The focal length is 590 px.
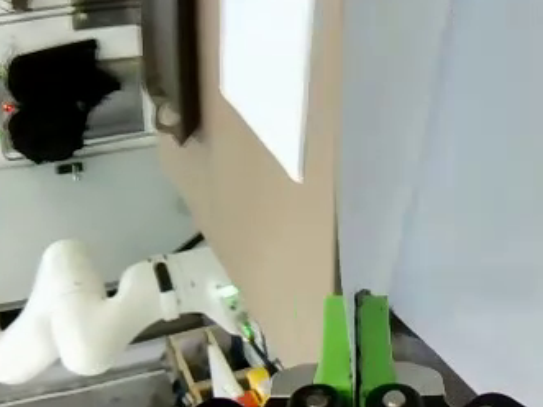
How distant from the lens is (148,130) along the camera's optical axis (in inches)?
190.18

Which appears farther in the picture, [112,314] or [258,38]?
[112,314]

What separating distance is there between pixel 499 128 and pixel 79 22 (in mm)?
4418

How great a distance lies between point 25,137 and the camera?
14.213 ft

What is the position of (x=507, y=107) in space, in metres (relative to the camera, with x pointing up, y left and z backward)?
(0.040, -0.099, -0.232)

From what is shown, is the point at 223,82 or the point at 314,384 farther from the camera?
the point at 223,82

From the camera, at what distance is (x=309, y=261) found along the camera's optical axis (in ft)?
1.621

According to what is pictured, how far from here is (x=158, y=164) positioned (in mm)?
4972

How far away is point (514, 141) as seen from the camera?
23.3cm

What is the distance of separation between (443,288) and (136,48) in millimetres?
4530

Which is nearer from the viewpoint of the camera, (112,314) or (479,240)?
(479,240)

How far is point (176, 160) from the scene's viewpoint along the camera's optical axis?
961 mm

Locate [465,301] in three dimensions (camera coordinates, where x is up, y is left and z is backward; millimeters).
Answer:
(-51, -97, -287)

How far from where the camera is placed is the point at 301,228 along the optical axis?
0.496m

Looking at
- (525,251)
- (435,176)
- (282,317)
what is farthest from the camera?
(282,317)

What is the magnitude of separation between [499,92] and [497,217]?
57 mm

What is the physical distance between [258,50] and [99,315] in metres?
0.643

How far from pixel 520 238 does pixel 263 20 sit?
1.076 ft

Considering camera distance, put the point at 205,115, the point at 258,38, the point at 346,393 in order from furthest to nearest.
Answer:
the point at 205,115, the point at 258,38, the point at 346,393

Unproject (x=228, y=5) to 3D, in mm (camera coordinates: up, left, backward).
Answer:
(197, 46, -573)

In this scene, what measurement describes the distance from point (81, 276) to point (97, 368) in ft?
0.534

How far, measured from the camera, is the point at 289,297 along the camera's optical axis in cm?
56.0

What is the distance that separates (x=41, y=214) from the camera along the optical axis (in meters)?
4.786
